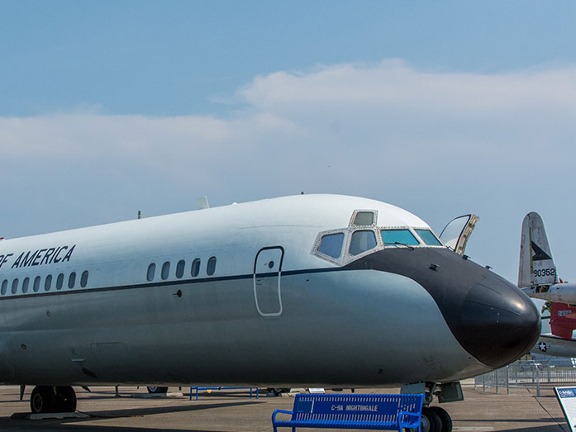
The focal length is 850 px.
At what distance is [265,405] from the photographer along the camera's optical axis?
27112mm

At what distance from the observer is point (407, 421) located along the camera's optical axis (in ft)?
40.8

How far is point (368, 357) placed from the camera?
1258 centimetres

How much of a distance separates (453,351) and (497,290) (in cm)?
108

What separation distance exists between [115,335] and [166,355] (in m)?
1.32

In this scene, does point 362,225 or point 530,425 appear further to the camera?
point 530,425

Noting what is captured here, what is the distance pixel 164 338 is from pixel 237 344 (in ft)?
5.61

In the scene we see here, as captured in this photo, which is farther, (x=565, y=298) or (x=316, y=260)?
(x=565, y=298)

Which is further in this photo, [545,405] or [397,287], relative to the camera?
[545,405]

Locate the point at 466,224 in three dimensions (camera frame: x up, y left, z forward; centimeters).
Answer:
(-16, -334, 1606)

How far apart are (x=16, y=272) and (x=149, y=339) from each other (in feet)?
15.9

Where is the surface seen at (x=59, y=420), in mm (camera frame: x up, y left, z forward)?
(-4840, 5407, 20151)

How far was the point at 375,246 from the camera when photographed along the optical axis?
13.1 m

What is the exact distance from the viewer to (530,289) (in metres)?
36.0

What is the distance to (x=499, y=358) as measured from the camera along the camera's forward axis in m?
12.0

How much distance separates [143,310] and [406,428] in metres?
5.31

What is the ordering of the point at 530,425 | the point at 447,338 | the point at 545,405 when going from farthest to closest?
1. the point at 545,405
2. the point at 530,425
3. the point at 447,338

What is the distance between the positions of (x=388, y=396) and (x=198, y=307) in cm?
365

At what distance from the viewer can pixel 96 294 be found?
16241 mm

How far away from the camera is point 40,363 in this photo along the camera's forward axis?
1751cm

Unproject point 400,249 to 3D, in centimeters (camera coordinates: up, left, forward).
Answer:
(-52, -171, 1303)

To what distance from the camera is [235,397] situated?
3257cm

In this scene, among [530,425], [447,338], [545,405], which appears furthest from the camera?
[545,405]
